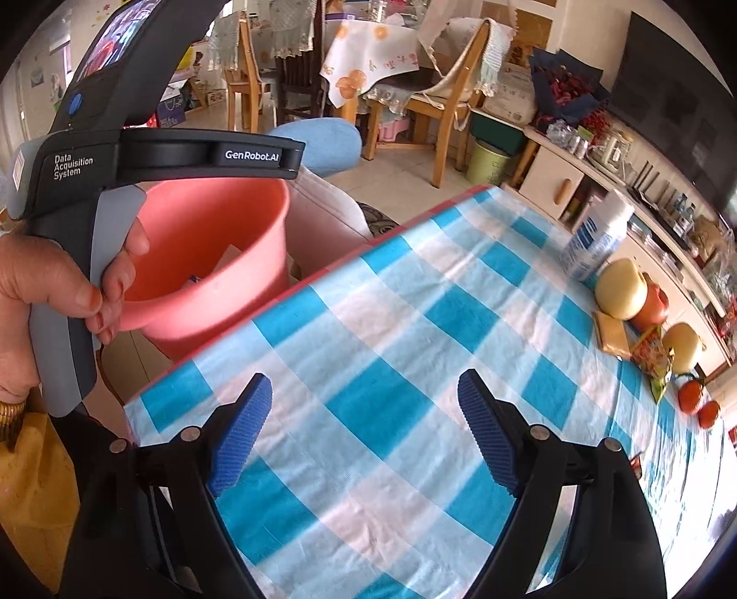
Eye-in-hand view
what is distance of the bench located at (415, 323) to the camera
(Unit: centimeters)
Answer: 23.2
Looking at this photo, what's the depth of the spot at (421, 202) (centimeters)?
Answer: 120.5
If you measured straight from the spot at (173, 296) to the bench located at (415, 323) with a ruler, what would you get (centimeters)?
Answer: 18.7
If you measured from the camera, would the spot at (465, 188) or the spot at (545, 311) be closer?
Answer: spot at (545, 311)
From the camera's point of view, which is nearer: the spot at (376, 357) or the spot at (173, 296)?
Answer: spot at (173, 296)
